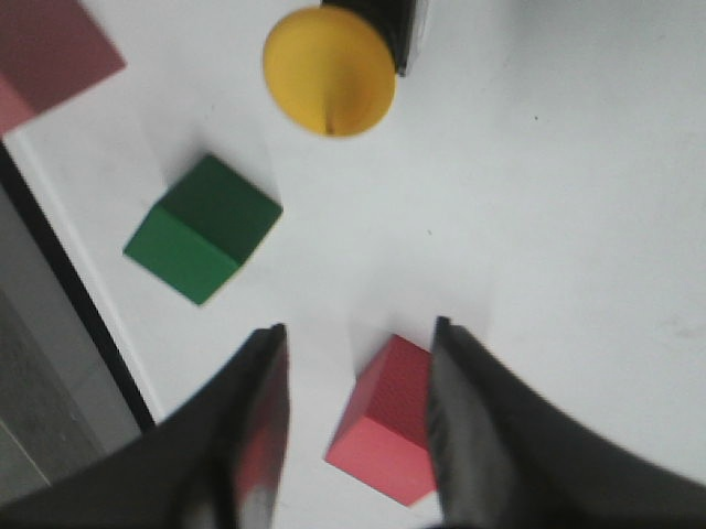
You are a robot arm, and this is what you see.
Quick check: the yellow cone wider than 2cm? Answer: Yep
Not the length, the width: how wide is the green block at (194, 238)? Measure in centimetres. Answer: 4.5cm
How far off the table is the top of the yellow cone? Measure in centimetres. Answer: 7.5cm
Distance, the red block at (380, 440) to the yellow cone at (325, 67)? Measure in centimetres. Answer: 20.2cm
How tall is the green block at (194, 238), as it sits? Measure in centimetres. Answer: 4.8cm
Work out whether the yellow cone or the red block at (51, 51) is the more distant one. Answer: The red block
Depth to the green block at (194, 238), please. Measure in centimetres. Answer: 23.9cm
